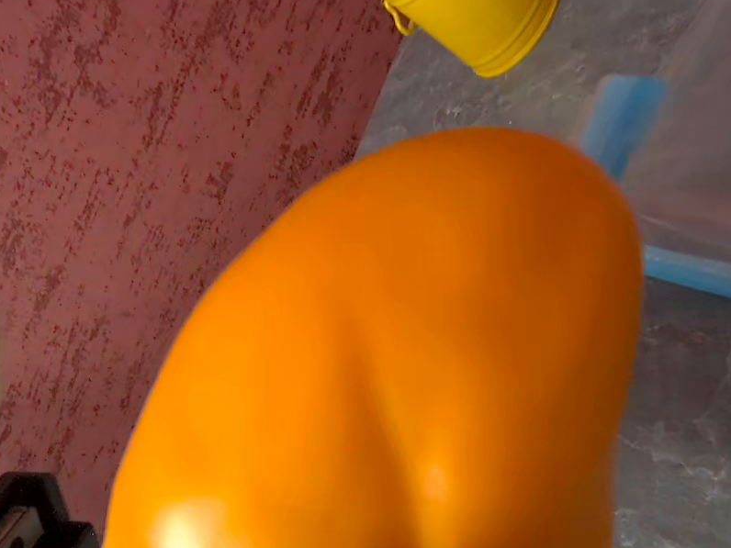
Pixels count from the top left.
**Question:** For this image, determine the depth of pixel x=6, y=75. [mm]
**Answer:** 566 mm

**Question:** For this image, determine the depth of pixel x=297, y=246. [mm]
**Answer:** 73 mm

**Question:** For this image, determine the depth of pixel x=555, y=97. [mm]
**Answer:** 452 mm

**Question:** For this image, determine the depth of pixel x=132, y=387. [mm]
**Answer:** 657 mm

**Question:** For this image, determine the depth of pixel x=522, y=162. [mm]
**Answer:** 74 mm

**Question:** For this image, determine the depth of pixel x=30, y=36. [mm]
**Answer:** 572 mm

